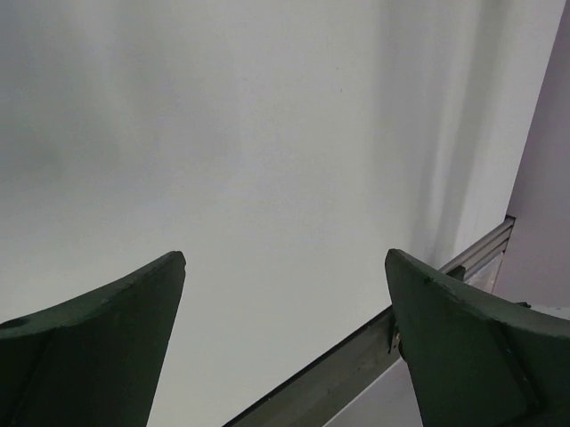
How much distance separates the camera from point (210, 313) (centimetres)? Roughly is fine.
26

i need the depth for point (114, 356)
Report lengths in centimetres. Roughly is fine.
9

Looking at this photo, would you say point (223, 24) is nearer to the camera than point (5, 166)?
no

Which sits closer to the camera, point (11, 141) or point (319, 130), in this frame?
point (11, 141)

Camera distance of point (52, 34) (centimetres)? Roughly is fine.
15

